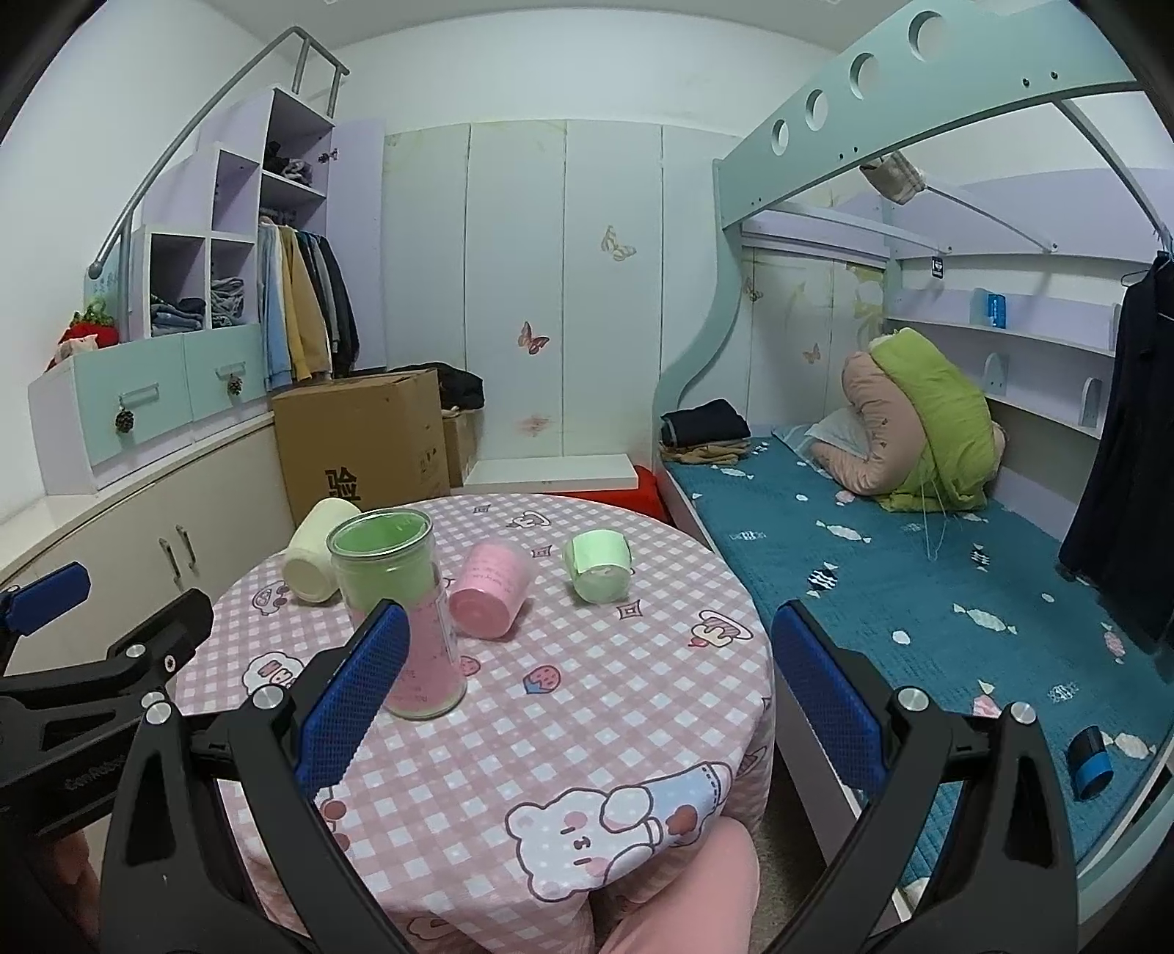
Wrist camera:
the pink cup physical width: 55 millimetres.
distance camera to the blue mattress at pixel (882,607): 759 millimetres.
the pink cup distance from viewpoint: 335 millimetres.
